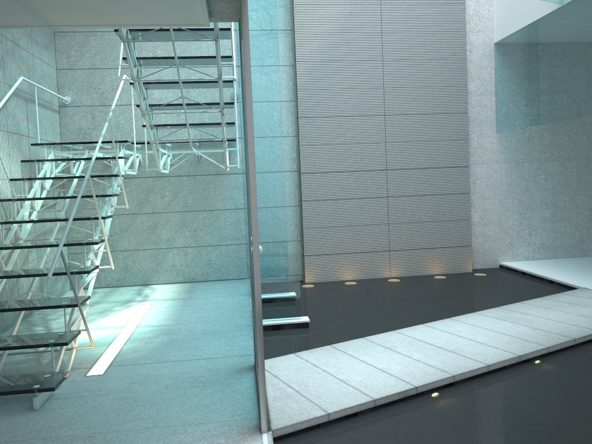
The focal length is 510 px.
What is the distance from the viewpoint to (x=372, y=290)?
5.27 metres

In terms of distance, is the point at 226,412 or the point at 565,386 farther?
the point at 565,386

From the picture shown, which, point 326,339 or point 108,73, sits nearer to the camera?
point 326,339

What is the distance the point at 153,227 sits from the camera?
576 centimetres

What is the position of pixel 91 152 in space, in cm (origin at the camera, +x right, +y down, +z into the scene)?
(-192, -49, 479)

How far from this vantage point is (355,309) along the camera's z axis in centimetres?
453

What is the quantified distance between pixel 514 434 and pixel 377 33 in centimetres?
460

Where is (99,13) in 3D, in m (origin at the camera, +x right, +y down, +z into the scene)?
(-1.01, -0.98, 2.65)

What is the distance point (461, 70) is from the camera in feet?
19.4

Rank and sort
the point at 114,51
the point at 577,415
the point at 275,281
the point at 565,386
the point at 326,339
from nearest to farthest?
the point at 577,415
the point at 565,386
the point at 326,339
the point at 275,281
the point at 114,51

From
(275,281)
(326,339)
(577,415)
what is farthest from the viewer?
(275,281)

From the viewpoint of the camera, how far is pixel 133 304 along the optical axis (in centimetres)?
482

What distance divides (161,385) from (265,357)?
78 cm

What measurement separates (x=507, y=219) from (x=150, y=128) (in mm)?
4304

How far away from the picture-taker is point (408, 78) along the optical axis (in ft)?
19.2

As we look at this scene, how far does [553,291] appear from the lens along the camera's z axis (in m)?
4.91

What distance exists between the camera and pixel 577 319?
374 centimetres

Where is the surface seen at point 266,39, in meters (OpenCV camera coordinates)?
(-0.23, -1.27, 3.96)

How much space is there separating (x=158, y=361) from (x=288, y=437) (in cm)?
123

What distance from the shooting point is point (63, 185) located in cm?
562

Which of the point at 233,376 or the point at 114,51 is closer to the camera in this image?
the point at 233,376

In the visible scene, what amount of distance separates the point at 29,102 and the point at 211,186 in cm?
199

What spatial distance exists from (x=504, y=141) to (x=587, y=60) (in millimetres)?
1730
